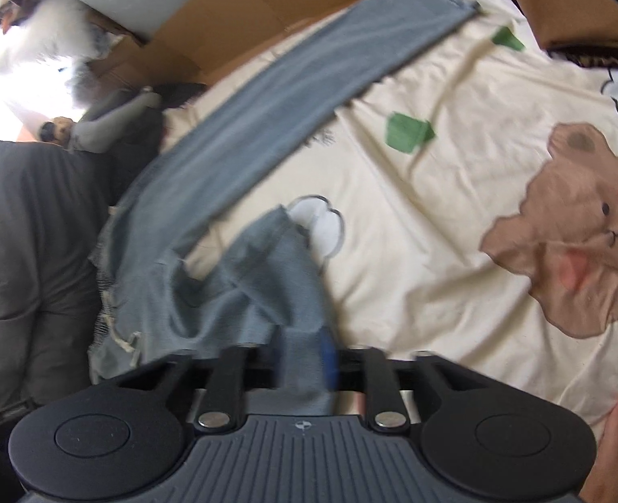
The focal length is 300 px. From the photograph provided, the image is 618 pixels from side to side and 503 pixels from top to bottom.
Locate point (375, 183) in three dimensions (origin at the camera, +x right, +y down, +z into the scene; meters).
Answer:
(0.071, -0.074, 0.314)

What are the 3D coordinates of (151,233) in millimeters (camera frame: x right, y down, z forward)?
(-311, -37, 539)

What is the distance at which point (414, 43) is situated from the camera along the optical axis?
333 millimetres

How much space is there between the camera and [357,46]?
39.2 centimetres

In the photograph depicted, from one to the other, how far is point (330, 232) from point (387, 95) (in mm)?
195

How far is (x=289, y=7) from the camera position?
51.2 cm

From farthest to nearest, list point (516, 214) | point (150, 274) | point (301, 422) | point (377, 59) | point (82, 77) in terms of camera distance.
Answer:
point (82, 77), point (150, 274), point (377, 59), point (516, 214), point (301, 422)

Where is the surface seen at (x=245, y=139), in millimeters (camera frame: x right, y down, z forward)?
(-103, -183, 461)

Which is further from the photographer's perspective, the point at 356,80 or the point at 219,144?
the point at 219,144

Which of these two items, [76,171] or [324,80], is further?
[76,171]

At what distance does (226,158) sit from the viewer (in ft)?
1.559

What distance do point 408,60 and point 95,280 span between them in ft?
2.730

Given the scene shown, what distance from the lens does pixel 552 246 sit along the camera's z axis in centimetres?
19.3

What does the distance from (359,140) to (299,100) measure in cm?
15.0

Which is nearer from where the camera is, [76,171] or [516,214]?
[516,214]

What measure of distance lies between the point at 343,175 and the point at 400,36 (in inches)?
10.03

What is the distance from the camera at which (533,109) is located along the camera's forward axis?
0.751 feet

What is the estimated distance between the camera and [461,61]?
11.27 inches

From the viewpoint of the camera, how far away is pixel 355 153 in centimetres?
34.1

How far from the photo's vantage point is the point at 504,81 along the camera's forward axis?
254 mm

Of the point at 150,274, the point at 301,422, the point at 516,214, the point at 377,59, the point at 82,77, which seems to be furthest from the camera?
the point at 82,77

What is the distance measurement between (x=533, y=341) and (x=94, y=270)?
2.874 ft

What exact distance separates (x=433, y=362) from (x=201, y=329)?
1.035ft
